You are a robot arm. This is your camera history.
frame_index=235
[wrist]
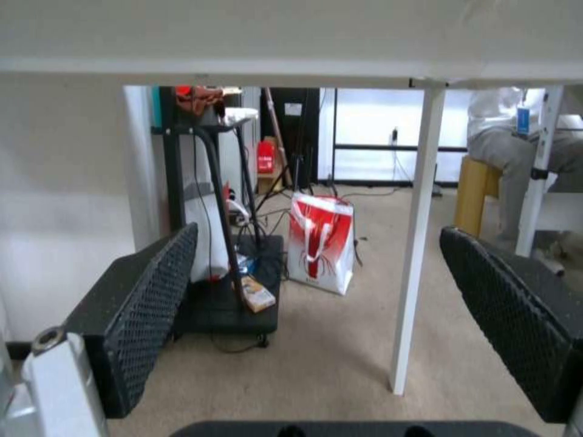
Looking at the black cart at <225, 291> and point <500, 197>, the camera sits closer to the black cart at <225, 291>.
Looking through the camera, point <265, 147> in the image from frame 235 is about 2.594 m away.
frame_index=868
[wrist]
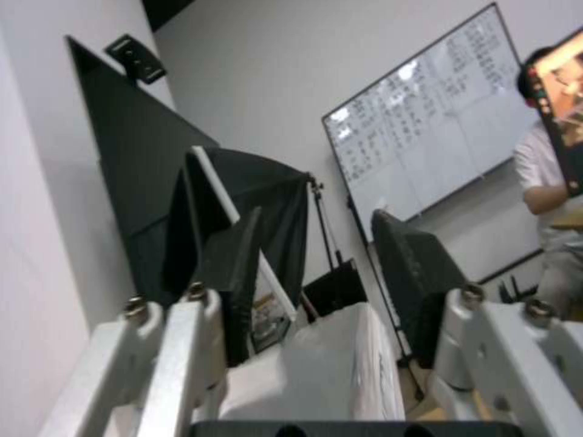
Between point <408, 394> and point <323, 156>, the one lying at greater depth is point <323, 156>.
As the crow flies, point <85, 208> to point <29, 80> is 0.314 m.
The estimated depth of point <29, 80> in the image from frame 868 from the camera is 0.850 m.
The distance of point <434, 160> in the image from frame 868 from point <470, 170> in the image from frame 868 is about 0.269 m.
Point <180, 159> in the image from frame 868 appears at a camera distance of 1.097 m.
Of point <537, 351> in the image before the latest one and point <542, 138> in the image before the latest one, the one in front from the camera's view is point <537, 351> in the image before the latest one.
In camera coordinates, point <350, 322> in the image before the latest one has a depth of 1.191 m.
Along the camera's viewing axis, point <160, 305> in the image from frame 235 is 0.085 m out.
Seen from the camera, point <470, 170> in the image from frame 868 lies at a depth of 2.266 m.
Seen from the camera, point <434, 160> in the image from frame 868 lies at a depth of 2.306 m.
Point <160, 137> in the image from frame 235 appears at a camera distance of 1.042 m.
